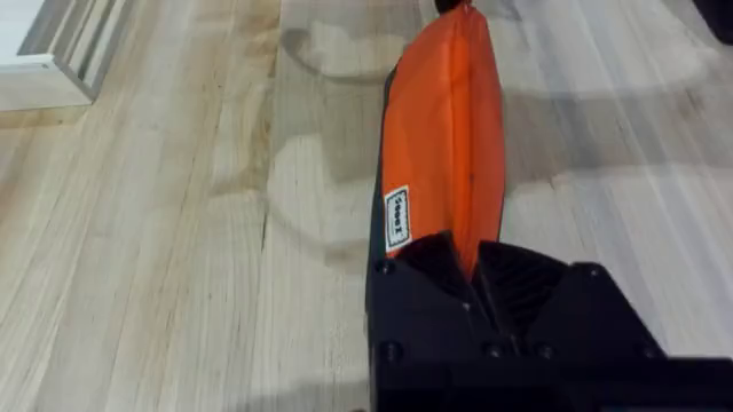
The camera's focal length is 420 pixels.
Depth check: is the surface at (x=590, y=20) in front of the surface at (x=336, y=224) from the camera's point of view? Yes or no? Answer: No
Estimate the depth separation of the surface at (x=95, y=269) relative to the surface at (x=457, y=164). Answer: About 10.3cm
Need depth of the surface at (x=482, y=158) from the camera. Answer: About 20.3cm
